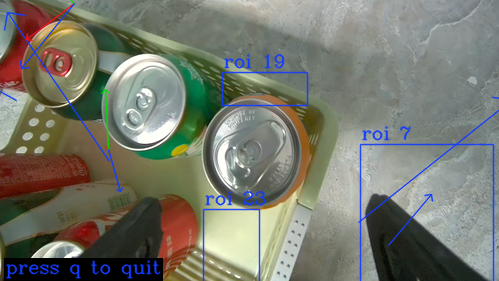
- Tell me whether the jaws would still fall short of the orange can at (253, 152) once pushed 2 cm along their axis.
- Yep.
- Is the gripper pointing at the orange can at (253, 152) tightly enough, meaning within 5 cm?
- Yep.
